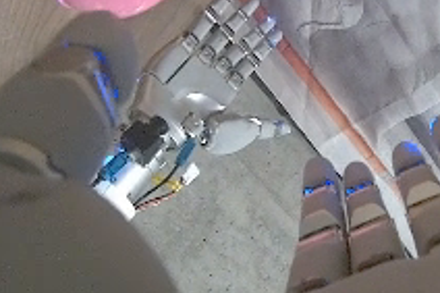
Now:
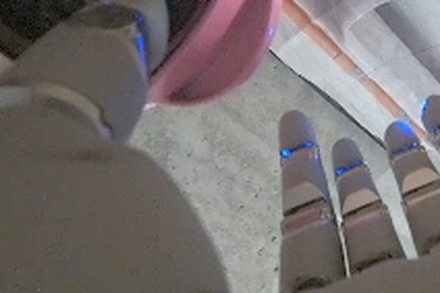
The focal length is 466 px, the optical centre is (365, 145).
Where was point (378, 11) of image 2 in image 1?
[408, 122]
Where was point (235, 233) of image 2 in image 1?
out of view
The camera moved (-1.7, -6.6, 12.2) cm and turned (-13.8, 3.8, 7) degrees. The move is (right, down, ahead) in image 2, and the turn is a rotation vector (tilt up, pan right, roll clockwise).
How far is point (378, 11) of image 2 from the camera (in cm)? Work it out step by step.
Match in image 1: (408, 122)
Lens distortion: small, but non-square pixels can throw off triangulation
Estimated depth ≈ 85.9 cm
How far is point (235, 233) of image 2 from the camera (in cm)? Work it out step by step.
Match in image 1: out of view, so can't triangulate
Estimated depth ≈ 90.0 cm
